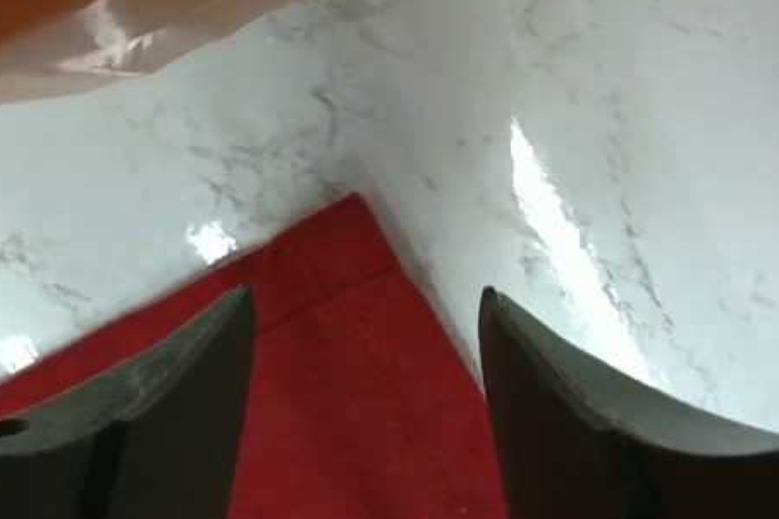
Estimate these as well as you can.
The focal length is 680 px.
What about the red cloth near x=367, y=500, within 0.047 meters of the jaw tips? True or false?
false
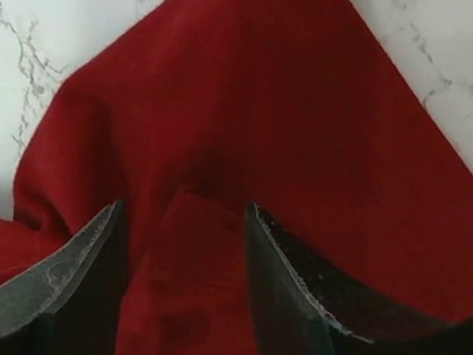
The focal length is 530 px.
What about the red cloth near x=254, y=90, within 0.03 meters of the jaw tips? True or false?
false
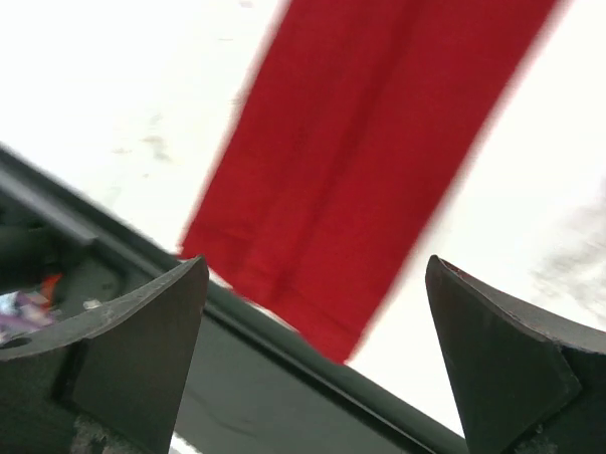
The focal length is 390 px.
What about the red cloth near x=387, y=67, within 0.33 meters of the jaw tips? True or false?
true
